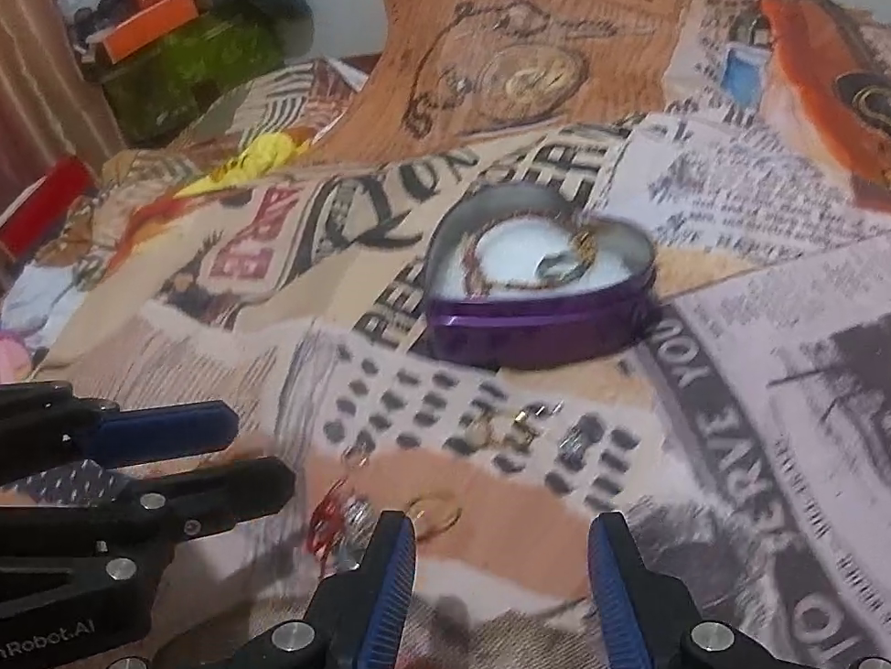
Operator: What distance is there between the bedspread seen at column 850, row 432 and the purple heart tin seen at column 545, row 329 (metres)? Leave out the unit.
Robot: 0.125
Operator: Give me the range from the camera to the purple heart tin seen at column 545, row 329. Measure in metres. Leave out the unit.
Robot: 0.218
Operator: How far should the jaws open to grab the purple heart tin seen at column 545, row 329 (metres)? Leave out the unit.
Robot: 0.094
